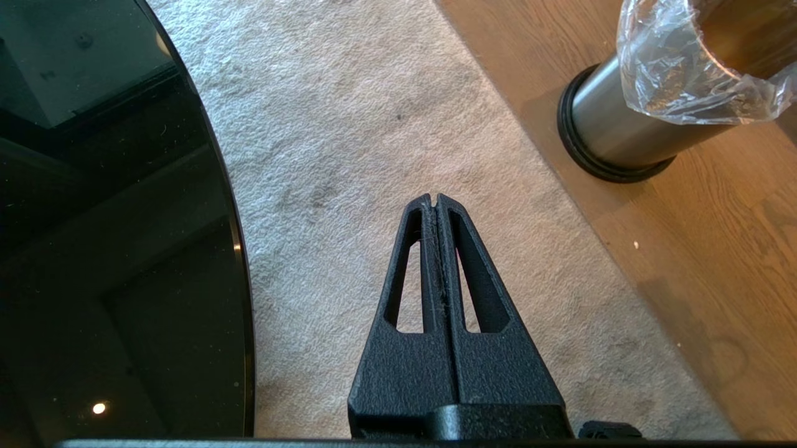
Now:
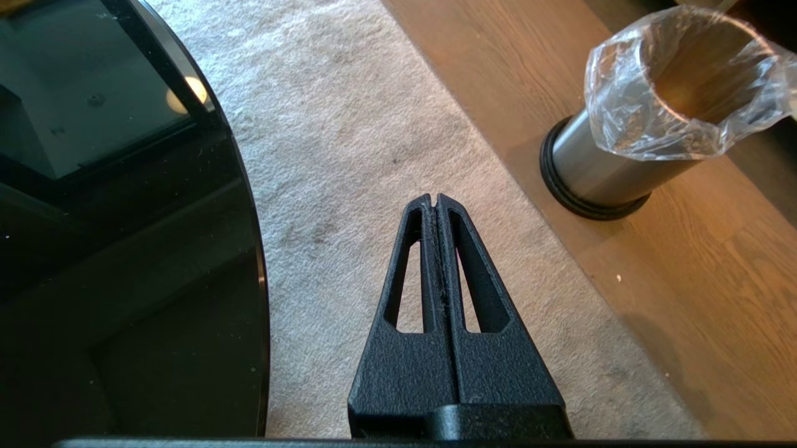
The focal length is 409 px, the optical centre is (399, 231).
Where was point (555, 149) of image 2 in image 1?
[575, 104]
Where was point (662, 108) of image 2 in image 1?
[710, 62]
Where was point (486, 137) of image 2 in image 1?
[499, 90]
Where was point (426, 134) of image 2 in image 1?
[434, 86]
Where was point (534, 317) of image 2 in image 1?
[544, 285]
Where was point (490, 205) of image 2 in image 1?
[502, 166]
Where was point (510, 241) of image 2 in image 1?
[521, 205]
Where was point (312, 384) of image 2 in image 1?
[314, 353]
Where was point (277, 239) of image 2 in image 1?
[273, 203]
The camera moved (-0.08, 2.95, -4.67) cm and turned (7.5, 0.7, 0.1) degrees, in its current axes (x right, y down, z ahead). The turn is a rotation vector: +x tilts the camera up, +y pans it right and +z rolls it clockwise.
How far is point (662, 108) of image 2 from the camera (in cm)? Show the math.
Match in image 1: (710, 62)
Lens distortion: small
Without the rotation = (710, 62) rotated by (-7.5, -0.7, -0.1) degrees = (689, 122)
Parallax in x = 689 - 662 = 27 px
Pixels from centre = 689 - 399 = 290 px
Depth = (focal length × move right - pixels from centre × move ahead) / parallax = (409 × (-0.08) - 290 × (-4.67)) / 27 = (-32.72 - (-1354.3)) / 27 = 1321.58 / 27 = 48.9 cm
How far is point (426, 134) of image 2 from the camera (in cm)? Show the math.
Match in image 1: (434, 86)
Lens distortion: small
Without the rotation = (434, 86) rotated by (-7.5, -0.7, -0.1) degrees = (428, 144)
Parallax in y = 144 - 134 = 10 px
Pixels from centre = 144 - 231 = -87 px
Depth = (focal length × move down - pixels from centre × move ahead) / parallax = (409 × 2.95 - (-87) × (-4.67)) / 10 = (1206.55 - 406.29) / 10 = 800.26 / 10 = 80.0 cm
